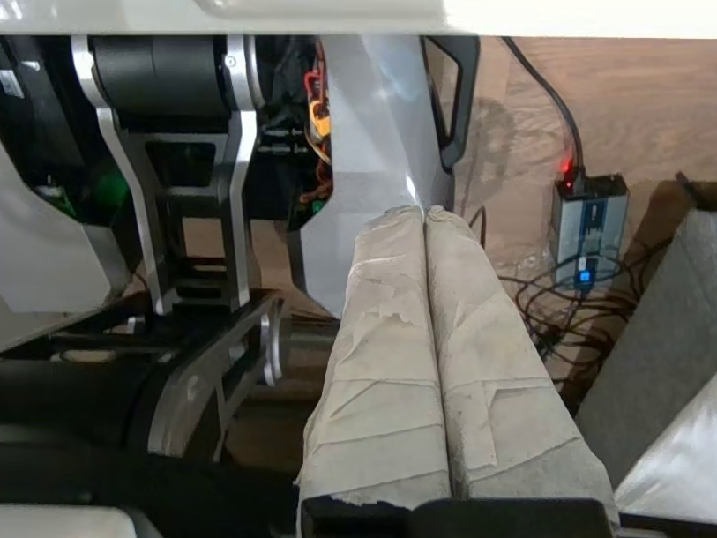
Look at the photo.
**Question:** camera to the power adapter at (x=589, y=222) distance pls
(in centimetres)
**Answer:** 83.5 centimetres

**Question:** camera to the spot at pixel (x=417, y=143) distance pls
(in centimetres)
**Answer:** 53.3 centimetres

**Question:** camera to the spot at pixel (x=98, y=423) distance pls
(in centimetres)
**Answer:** 34.3 centimetres

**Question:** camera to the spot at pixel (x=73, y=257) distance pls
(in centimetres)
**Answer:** 65.3 centimetres

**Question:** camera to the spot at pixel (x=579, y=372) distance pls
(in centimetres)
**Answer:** 113.8 centimetres

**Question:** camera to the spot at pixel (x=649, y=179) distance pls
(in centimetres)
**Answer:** 82.3 centimetres

